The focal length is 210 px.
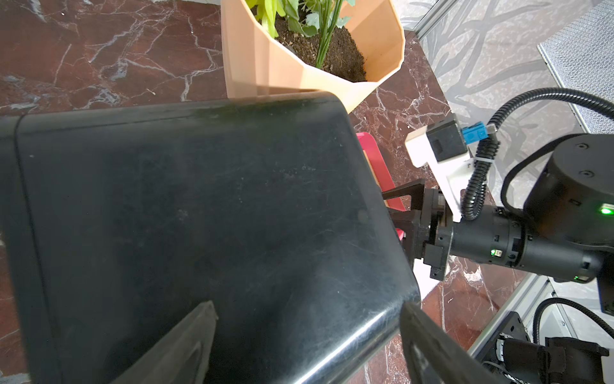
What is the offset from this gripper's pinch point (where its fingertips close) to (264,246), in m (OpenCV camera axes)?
(-0.023, -0.022, 0.023)

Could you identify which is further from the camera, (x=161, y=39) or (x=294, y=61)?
(x=161, y=39)

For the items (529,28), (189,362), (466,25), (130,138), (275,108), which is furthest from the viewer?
(466,25)

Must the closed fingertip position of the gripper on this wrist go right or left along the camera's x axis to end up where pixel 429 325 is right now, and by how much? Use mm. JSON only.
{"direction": "right", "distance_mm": 44}

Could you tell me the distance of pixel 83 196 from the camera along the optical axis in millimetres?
92

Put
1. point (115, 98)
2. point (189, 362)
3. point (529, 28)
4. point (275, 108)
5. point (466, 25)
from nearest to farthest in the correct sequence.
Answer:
point (189, 362), point (275, 108), point (115, 98), point (529, 28), point (466, 25)

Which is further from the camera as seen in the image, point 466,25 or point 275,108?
point 466,25

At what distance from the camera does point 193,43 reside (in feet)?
1.11

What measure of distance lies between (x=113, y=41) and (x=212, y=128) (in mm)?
307

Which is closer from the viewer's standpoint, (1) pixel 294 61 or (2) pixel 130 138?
(2) pixel 130 138

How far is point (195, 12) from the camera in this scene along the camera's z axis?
1.165 feet

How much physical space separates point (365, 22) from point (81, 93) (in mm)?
365

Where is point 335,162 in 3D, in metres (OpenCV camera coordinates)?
(0.022, -0.019, 0.155)

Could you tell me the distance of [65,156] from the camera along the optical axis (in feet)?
0.31

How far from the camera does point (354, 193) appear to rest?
0.507 feet

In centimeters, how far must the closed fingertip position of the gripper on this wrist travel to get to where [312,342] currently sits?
3.2

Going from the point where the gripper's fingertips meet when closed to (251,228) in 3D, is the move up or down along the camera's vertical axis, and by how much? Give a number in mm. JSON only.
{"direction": "up", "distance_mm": 32}

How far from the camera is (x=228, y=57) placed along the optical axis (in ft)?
0.74

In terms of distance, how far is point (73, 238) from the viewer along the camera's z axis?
8.7 centimetres

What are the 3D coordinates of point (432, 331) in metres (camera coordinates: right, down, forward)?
(0.043, 0.045, 0.073)

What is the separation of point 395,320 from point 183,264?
0.13 metres

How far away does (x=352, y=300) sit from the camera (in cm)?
13.1

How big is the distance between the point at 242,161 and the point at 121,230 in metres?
0.06

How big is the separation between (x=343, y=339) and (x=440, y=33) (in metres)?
0.86

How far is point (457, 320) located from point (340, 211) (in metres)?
0.44

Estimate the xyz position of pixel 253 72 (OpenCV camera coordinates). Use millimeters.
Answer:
(-48, -103, 199)

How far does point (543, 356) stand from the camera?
0.37 metres
